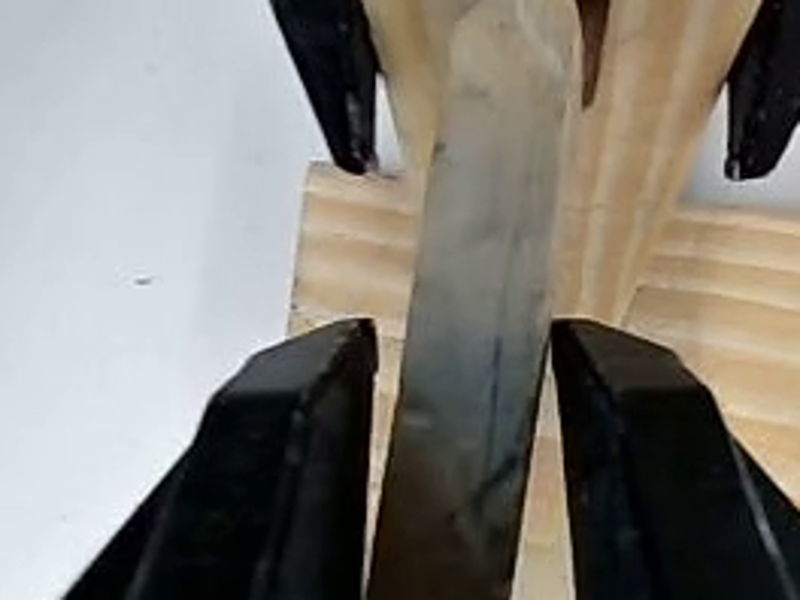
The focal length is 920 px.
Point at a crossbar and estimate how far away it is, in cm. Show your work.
Location: (477, 322)
Edges: (384, 477), (522, 496)
Size in the image = √((522 − 384)² + (496 − 477)²) = 139 px
Actual size ≈ 1.3 cm
Depth = focal length × actual size ÷ size in the image = 920 × 1.3 ÷ 139 = 8.6 cm
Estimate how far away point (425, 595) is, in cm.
8.0
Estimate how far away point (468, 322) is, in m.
0.089
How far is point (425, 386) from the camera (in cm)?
8.7
